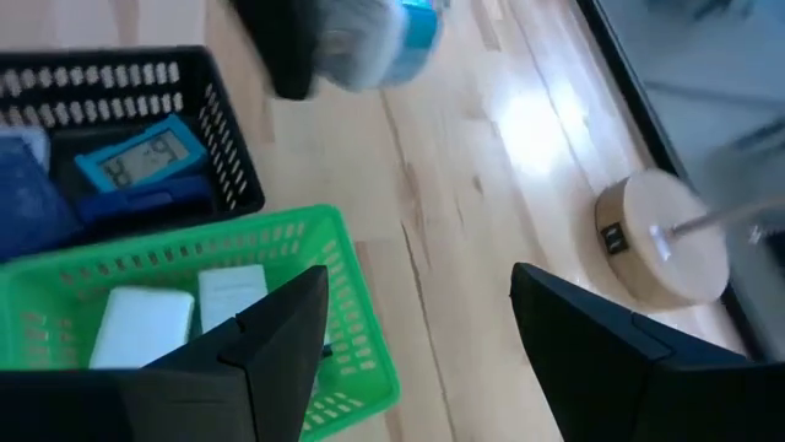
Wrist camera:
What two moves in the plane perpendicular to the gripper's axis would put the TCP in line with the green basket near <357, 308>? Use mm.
Left: 29 millimeters, down: 69 millimeters.
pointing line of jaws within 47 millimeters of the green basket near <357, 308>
No.
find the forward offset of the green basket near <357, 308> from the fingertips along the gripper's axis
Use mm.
93 millimeters.
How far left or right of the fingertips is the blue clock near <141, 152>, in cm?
Left: 16.2 centimeters.
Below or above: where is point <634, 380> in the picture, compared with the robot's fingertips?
Below.
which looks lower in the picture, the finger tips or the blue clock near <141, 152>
The finger tips.
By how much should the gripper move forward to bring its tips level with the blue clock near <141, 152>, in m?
0.143 meters.
